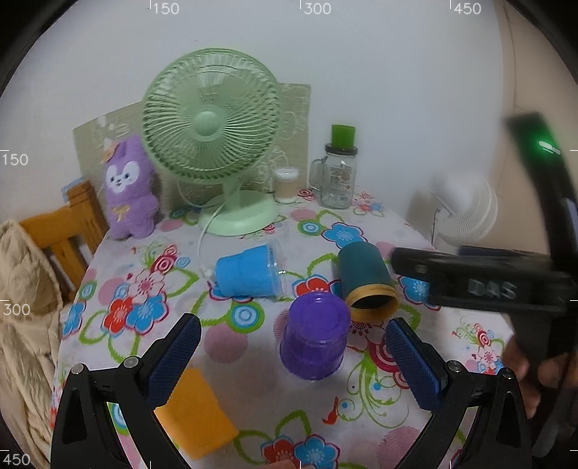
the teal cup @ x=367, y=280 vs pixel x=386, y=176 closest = the teal cup @ x=367, y=280
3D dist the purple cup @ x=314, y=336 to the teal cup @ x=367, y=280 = 109 mm
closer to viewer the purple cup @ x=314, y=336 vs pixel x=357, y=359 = the purple cup @ x=314, y=336
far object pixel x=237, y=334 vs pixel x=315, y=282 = pixel x=315, y=282
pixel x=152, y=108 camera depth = 218 mm
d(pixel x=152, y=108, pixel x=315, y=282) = 351 mm
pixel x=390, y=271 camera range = 334 mm
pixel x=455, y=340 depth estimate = 224 mm
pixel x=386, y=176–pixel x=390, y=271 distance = 456 mm
